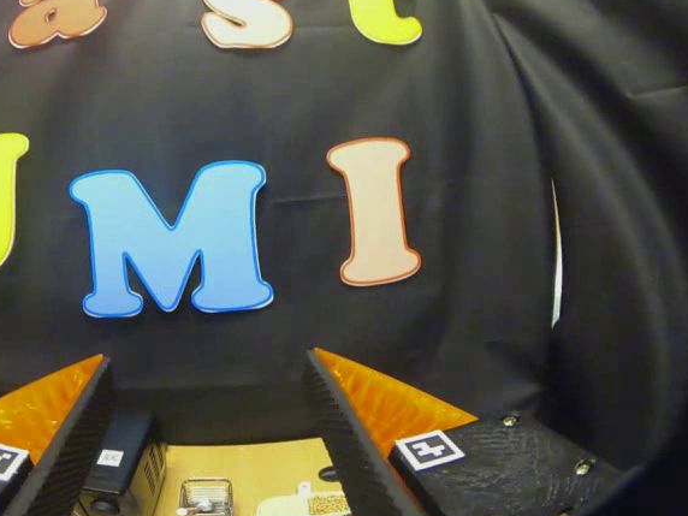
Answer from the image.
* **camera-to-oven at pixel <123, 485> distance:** 31.9 cm.
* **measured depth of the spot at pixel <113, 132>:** 50.8 cm.
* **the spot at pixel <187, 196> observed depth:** 55.9 cm.
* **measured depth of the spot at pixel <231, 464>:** 58.2 cm.
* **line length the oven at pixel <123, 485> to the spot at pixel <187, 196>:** 48.8 cm.
